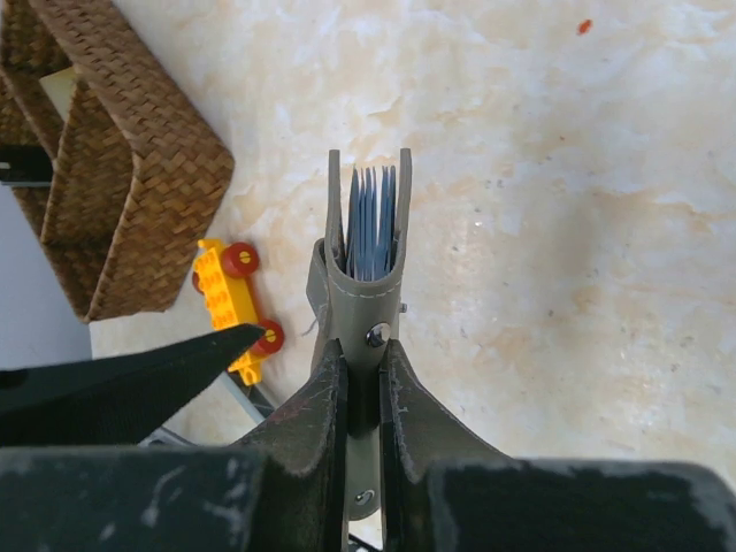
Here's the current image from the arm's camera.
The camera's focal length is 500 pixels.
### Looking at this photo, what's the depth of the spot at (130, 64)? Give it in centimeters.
around 41.0 centimeters

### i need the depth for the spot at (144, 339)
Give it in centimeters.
around 54.0 centimeters

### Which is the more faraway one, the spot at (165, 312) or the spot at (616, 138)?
the spot at (165, 312)

